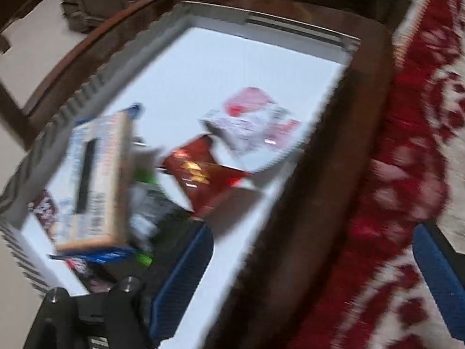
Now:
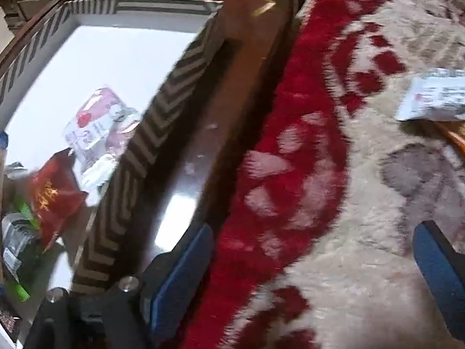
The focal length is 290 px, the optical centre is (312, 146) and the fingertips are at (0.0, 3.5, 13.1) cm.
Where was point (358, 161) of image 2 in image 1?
[453, 175]
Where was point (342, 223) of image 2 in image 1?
[445, 217]
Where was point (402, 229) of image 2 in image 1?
out of view
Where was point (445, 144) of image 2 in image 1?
out of view
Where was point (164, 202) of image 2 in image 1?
[316, 191]
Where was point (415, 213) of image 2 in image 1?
out of view
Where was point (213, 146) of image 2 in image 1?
[354, 152]
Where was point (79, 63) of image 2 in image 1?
[203, 60]
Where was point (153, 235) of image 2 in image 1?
[306, 215]
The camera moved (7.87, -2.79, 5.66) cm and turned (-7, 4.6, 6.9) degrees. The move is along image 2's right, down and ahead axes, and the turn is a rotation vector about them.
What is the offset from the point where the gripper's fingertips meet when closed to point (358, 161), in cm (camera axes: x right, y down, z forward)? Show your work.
In image 1: (453, 175)
Lens distortion: too large to triangulate
Estimated depth ~ 20.0 cm
Right of the camera = (x - centre x) * depth / focal length = (358 - 312) * 20.0 / 290 = 3.2 cm
Down from the camera = (y - centre y) * depth / focal length = (161 - 146) * 20.0 / 290 = 1.0 cm
Offset = (right, down, depth) - fingertips = (3.2, 1.0, 20.0) - (0.0, 3.5, 13.1) = (3.2, -2.5, 6.9) cm
Would the fingertips close on that exact spot? no
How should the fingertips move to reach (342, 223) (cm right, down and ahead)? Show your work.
In image 1: (445, 217)
Lens distortion: too large to triangulate
Estimated depth ~ 17.5 cm
Right of the camera ~ 1.9 cm
Down from the camera ~ 4.8 cm
Offset = (right, down, depth) - fingertips = (1.9, 4.8, 17.5) - (0.0, 3.5, 13.1) = (1.9, 1.3, 4.4) cm
Would the fingertips close on that exact spot? no
